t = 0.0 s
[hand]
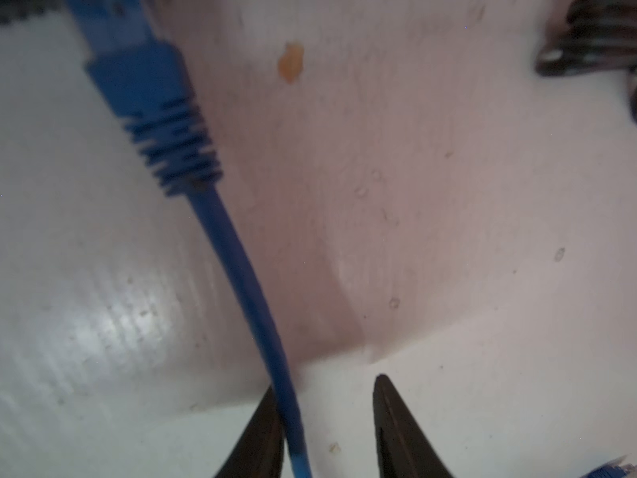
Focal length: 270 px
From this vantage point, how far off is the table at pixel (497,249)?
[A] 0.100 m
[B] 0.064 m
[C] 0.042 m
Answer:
A
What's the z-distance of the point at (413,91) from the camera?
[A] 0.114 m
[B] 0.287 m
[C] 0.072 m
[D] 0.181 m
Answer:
C
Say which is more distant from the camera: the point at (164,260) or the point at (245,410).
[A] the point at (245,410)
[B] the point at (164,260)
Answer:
A
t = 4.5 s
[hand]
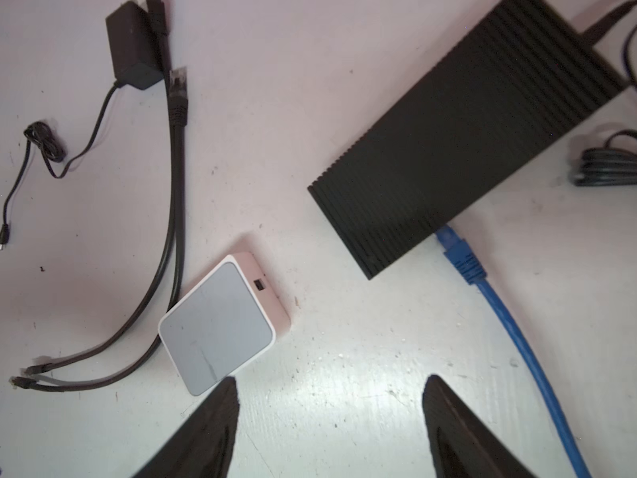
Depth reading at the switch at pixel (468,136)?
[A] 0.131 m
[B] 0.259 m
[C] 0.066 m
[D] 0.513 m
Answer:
A
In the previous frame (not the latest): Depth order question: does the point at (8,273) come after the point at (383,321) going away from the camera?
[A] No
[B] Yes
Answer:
A
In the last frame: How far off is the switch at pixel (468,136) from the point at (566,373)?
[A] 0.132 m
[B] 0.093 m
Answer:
A
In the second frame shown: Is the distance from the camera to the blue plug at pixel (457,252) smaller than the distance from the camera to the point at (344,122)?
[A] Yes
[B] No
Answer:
A
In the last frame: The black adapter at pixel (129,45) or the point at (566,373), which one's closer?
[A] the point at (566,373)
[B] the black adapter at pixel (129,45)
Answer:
A
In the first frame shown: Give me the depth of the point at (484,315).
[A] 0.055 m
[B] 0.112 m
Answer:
B
